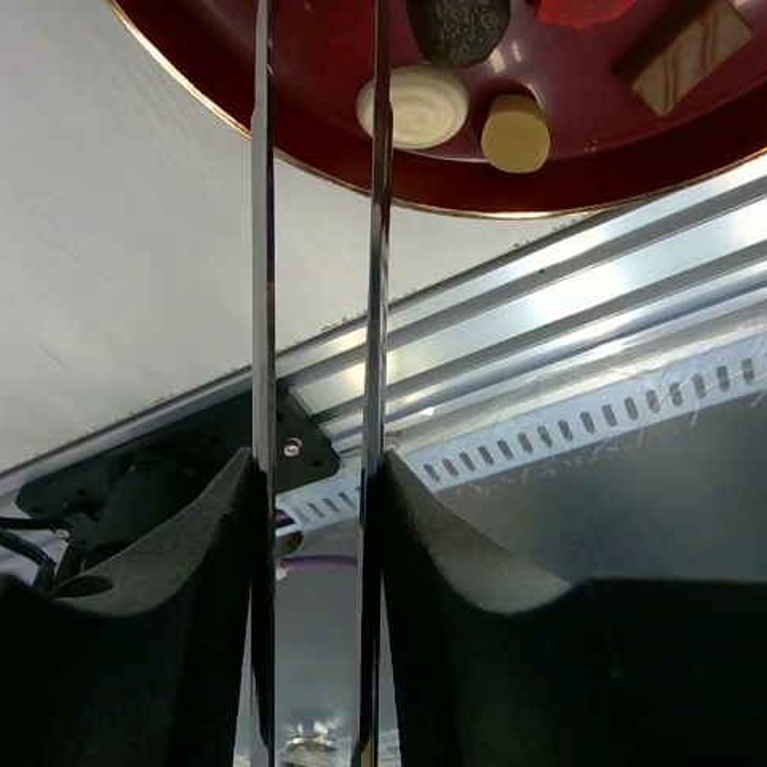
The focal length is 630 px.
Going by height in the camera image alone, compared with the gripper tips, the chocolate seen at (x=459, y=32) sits higher.
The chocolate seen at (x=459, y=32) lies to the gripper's right.
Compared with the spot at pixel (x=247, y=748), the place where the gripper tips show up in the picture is higher.
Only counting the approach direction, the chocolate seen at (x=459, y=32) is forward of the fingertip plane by 0.12 m.
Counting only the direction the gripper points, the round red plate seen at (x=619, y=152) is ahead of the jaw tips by 0.13 m.
